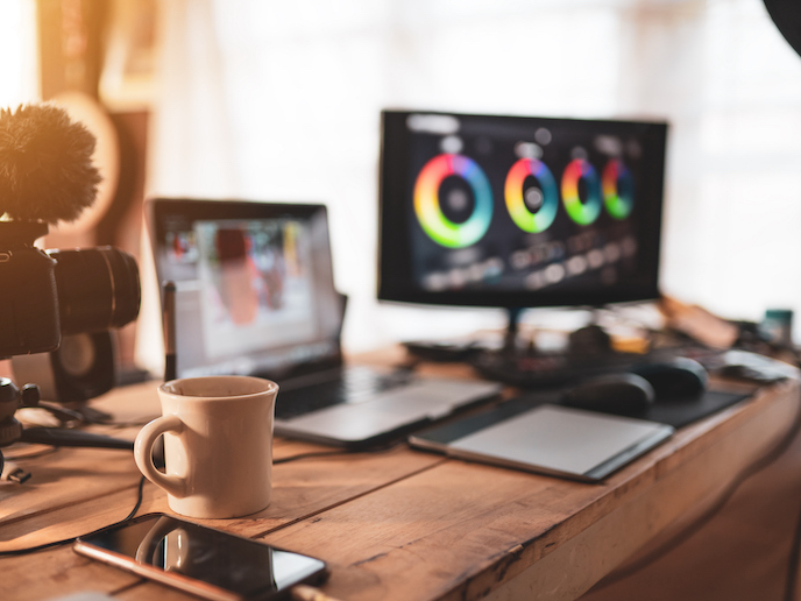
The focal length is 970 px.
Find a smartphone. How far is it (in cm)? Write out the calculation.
Position in the image: (203, 560)
Endpoints: (77, 539), (321, 581)
Size in the image = sqrt((321 - 77)^2 + (581 - 539)^2) = 248 px
True size ≈ 15.9 cm
Depth = focal length * true size / size in the image = 970 * 15.9 / 248 = 62.2 cm
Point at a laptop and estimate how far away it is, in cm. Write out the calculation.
Position in the image: (283, 320)
Endpoints: (150, 205), (412, 429)
Size in the image = sqrt((412 - 150)^2 + (429 - 205)^2) = 345 px
True size ≈ 36.9 cm
Depth = focal length * true size / size in the image = 970 * 36.9 / 345 = 103.7 cm
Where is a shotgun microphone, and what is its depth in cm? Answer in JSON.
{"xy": [19, 167], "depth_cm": 75.1}
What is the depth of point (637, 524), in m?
0.815
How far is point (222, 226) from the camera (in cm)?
102.8
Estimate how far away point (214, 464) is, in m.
0.690
